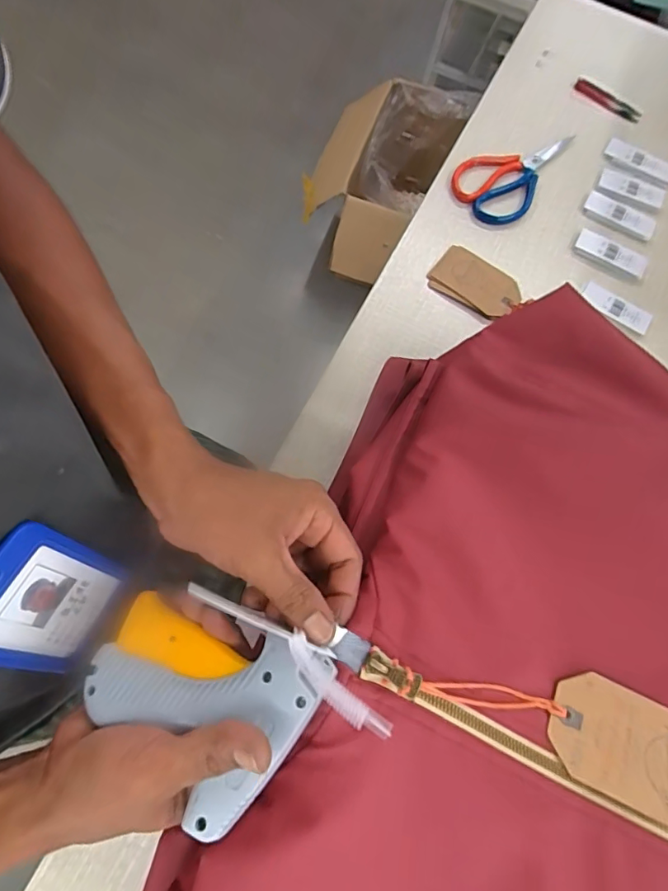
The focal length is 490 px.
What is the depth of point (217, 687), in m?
0.236
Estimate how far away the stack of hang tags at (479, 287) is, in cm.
56.9
